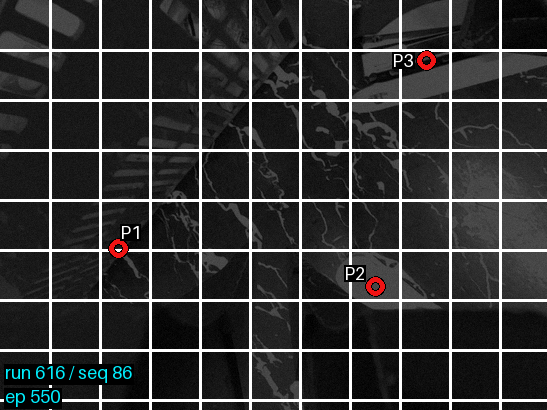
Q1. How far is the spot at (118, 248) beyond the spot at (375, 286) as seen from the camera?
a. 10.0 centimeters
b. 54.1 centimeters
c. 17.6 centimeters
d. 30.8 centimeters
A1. a.

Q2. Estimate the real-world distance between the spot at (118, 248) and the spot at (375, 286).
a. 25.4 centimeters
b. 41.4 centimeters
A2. a.

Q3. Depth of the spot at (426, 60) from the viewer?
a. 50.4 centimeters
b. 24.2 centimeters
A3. b.

